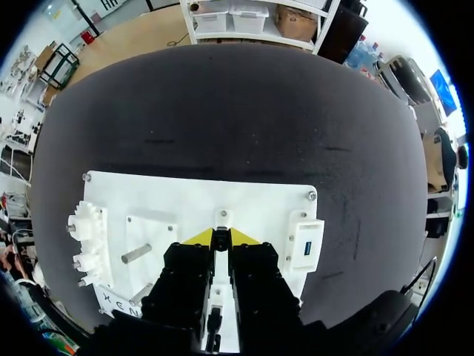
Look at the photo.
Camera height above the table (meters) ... 0.156
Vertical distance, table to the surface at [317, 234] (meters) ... 0.030
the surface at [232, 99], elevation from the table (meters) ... 0.000
